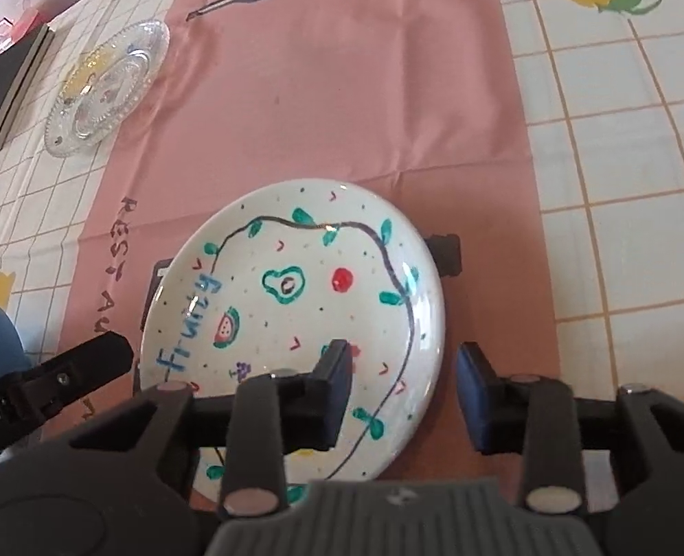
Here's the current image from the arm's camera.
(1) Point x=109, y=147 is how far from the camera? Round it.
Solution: 14 in
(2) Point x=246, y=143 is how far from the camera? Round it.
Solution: 11 in
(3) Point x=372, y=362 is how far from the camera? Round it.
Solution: 7 in
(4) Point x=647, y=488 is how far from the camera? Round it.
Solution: 2 in
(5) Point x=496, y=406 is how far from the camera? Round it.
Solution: 4 in
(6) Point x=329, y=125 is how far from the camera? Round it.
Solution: 11 in
